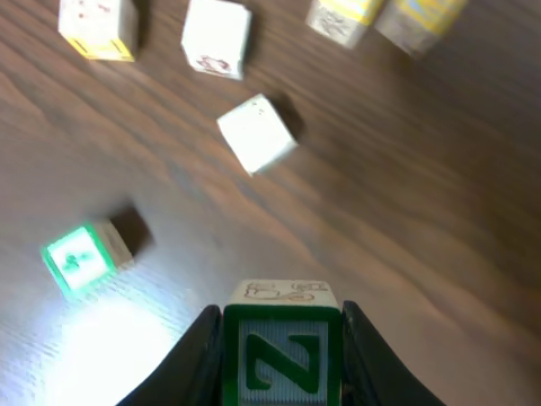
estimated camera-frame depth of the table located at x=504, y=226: 23.4 centimetres
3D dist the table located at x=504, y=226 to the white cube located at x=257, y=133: 17.1 centimetres
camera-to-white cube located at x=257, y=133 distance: 19.8 centimetres
